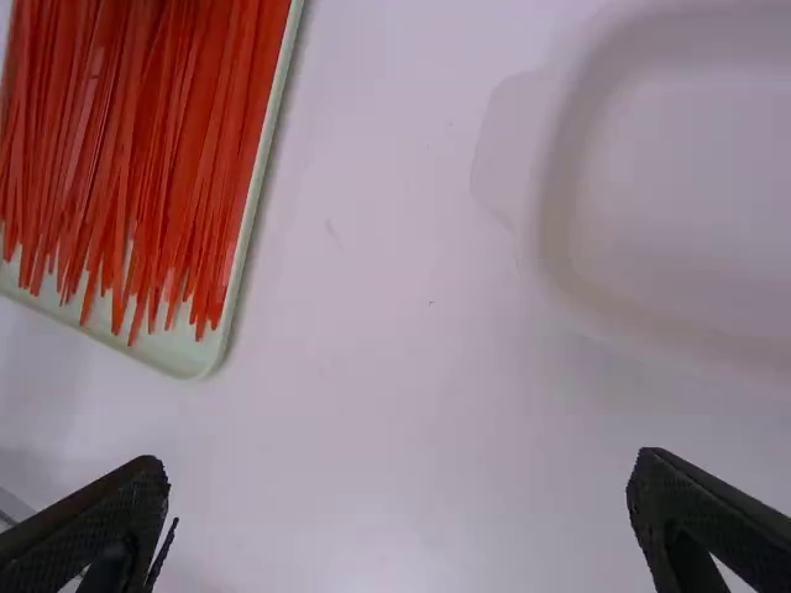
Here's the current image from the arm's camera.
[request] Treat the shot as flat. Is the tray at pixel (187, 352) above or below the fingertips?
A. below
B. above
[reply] B
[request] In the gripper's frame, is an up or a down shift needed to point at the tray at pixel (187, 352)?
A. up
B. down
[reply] B
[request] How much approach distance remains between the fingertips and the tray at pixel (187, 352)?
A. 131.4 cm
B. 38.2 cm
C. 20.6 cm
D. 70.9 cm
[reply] C
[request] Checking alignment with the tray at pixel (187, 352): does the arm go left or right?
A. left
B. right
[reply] A
